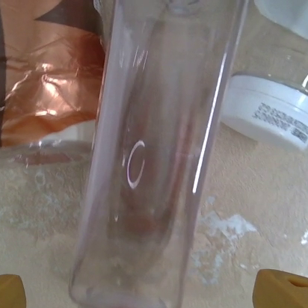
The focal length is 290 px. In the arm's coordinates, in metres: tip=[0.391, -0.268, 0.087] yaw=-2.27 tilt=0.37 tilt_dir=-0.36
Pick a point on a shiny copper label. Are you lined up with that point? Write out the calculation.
Shiny copper label: at (28, 75)
Going straight down, the gripper lands at: (151, 228)
Offset right in the image: about -0.035 m
Offset up in the image: about 0.067 m
Image right, in the arm's axes = (cos(yaw), sin(yaw)) = (cos(-2.27), sin(-2.27)) = (-0.644, -0.765)
Image up, in the arm's axes = (-sin(yaw), cos(yaw)) = (0.765, -0.644)
Move = offset right * image right + offset up * image up = -0.035 * (-0.644, -0.765) + 0.067 * (0.765, -0.644) = (0.074, -0.016) m
Target = tip + move = (0.391, -0.268) + (0.074, -0.016) = (0.465, -0.284) m
Distance to move = sqrt(0.074^2 + (-0.016)^2) = 0.076 m
Lined up (within 0.02 m)? 0.076 >= 0.02, so no
